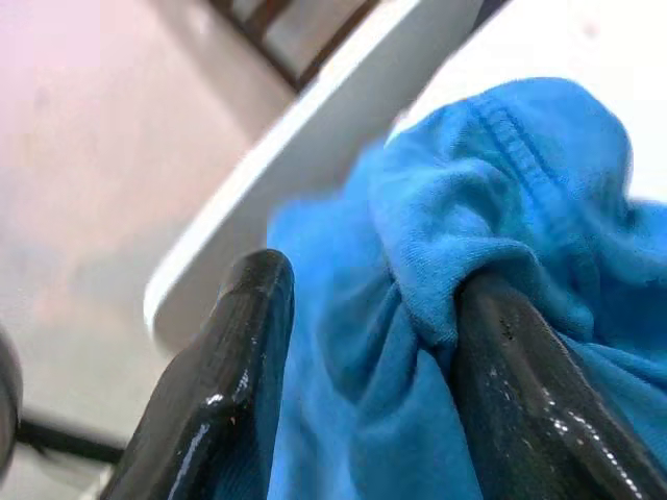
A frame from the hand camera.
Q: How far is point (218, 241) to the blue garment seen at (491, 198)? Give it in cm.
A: As the crow flies, point (218, 241) to the blue garment seen at (491, 198) is 21.6 centimetres.
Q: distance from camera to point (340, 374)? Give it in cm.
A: In camera coordinates, point (340, 374) has a depth of 9.8 centimetres.
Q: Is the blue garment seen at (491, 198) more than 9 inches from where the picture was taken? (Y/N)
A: N.
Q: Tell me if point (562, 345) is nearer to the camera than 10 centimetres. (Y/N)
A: Y.
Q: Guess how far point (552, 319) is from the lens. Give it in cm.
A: Along the camera's viewing axis, point (552, 319) is 9.5 centimetres out.
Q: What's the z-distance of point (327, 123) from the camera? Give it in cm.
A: The distance between the lens and point (327, 123) is 30.1 centimetres.
